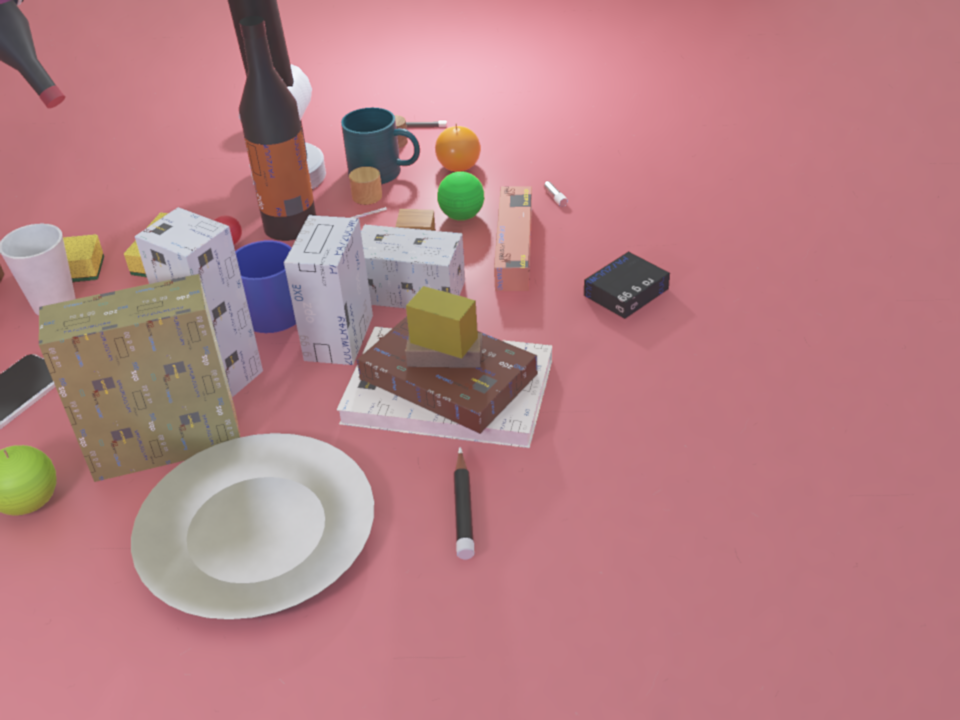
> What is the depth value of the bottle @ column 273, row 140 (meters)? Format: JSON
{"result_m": 1.41}
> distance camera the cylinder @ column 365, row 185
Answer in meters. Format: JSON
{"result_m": 1.55}
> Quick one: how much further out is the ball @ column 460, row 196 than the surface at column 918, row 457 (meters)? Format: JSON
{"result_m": 0.33}
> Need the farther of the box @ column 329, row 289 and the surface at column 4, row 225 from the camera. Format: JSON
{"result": "surface at column 4, row 225"}
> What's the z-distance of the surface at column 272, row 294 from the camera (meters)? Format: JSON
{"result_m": 1.32}
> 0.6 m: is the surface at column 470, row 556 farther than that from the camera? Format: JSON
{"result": true}
